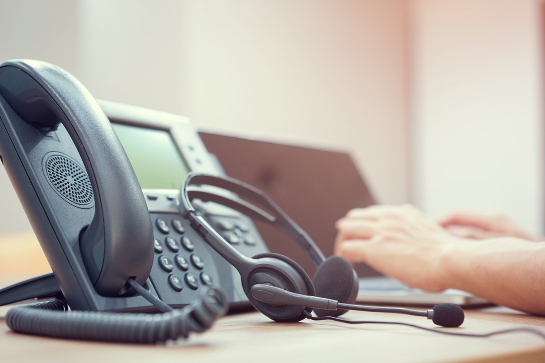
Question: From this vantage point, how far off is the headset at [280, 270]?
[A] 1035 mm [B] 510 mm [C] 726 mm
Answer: [B]

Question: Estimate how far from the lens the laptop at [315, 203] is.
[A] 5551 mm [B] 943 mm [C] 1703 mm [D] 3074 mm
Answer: [B]

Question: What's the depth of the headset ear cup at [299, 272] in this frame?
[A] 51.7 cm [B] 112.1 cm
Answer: [A]

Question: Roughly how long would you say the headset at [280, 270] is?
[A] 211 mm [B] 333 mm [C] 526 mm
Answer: [A]

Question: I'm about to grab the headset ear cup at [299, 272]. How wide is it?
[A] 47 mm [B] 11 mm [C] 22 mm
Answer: [A]

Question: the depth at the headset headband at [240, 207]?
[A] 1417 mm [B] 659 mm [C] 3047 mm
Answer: [B]

